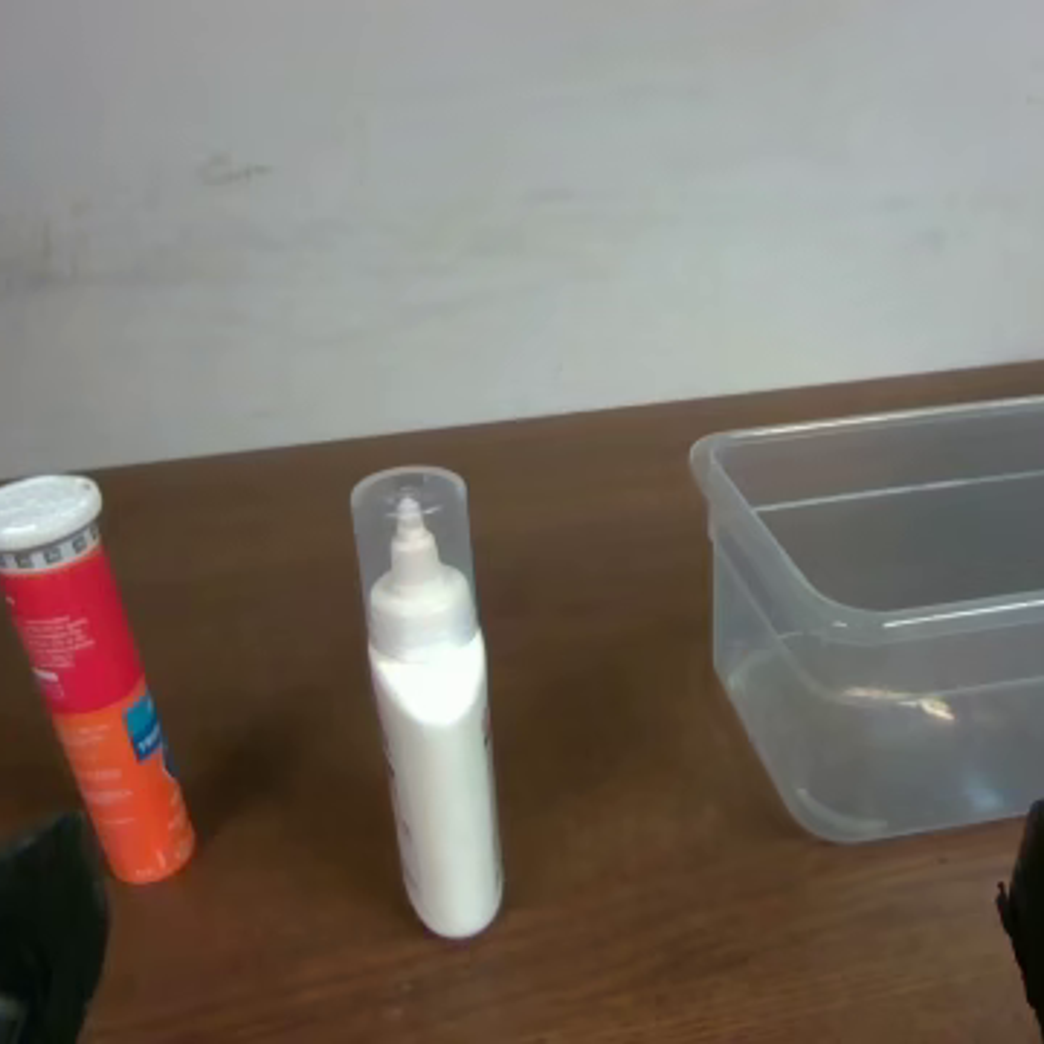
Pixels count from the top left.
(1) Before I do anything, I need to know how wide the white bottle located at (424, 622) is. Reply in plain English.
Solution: About 2.7 cm, judging by the image.
